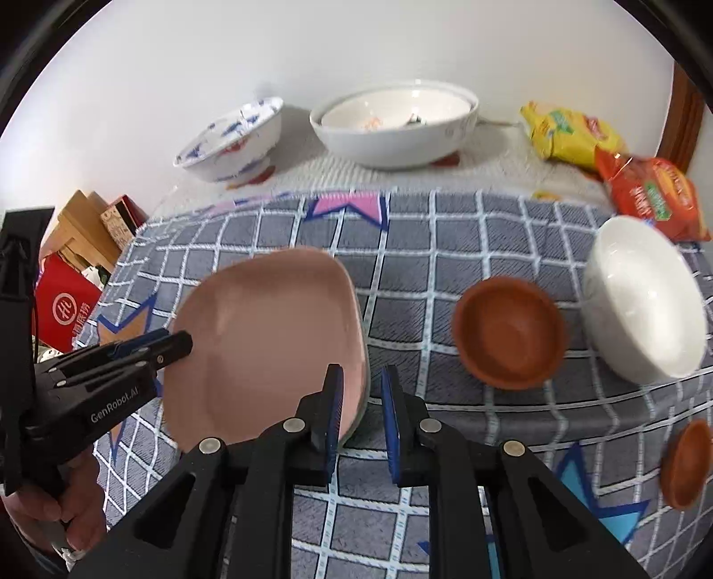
Quick check: how far is the surface at (154, 320) from the surface at (580, 424) in centimetres? Reply in plain English. Answer: 38.4 cm
The surface at (508, 110) is how far from the surface at (424, 187) in centimetres? Reply in plain English. Answer: 25.5 cm or so.
Does the surface at (154, 320) or the surface at (508, 110) sit farther from the camera? Reply in plain English. Answer: The surface at (508, 110), it's more distant.
Judge whether the surface at (242, 348) lies more than 40 cm away from the camera. Answer yes or no. Answer: no
At what distance from the camera does the surface at (545, 229) appear in centimetres? Reply in plain English. Answer: That's 19.4 cm.
